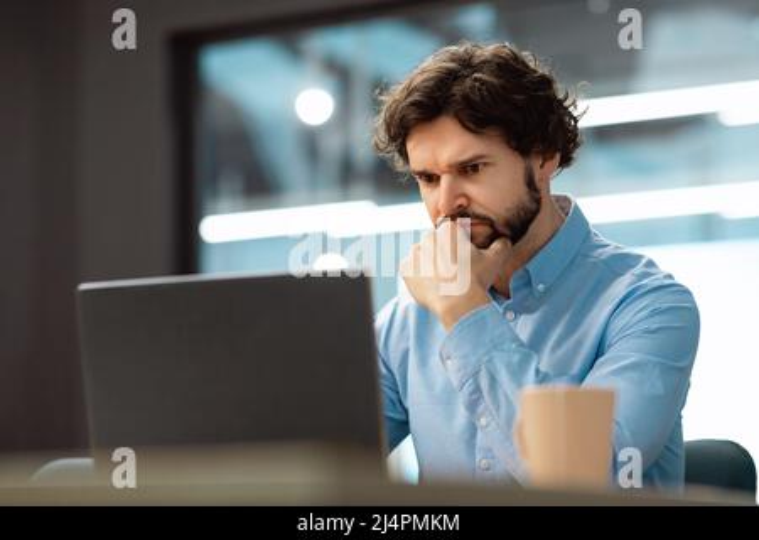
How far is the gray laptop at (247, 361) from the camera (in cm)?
247.6
